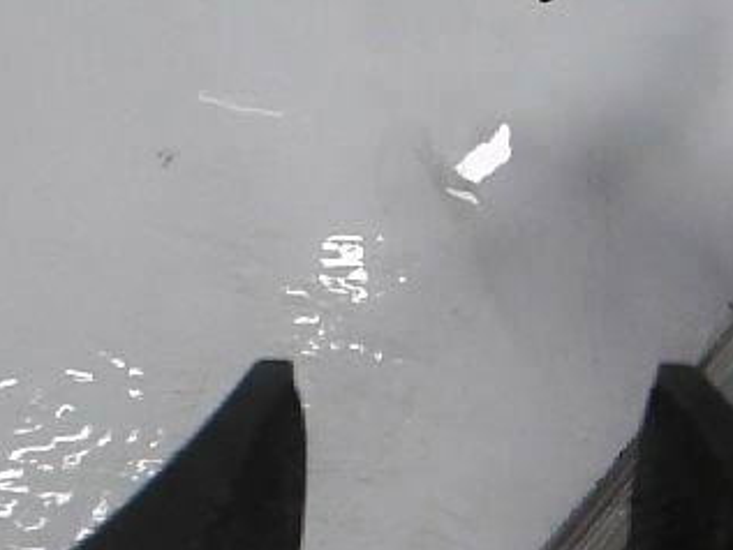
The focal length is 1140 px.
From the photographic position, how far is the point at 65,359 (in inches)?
10.70

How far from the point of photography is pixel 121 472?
0.27 metres

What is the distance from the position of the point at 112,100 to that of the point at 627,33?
199mm

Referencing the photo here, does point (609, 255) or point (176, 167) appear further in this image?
point (609, 255)

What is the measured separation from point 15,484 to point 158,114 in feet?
0.30

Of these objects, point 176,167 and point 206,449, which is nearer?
point 206,449

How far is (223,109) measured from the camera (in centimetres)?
30.3

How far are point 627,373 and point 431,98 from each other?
0.363 ft

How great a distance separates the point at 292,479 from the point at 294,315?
19.8 cm

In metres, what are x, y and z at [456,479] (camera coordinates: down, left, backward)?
(0.056, -0.025, -0.325)

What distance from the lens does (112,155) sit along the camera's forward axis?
0.28 m

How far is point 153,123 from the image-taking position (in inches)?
11.50

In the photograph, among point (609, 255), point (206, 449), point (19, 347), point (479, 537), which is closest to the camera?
point (206, 449)

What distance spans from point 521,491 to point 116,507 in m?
0.12

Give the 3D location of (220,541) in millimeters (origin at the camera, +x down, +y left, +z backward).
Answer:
(18, 10, -85)

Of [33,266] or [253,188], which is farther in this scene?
[253,188]

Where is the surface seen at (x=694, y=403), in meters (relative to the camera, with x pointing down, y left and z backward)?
(0.011, -0.029, -0.102)

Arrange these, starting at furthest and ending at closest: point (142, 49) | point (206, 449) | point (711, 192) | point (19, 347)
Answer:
point (711, 192), point (142, 49), point (19, 347), point (206, 449)

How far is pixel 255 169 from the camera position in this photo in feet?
1.00

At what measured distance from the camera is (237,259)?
29.9 centimetres

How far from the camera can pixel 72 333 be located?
0.897 ft

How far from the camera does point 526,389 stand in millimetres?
345

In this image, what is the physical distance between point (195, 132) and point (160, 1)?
0.118ft
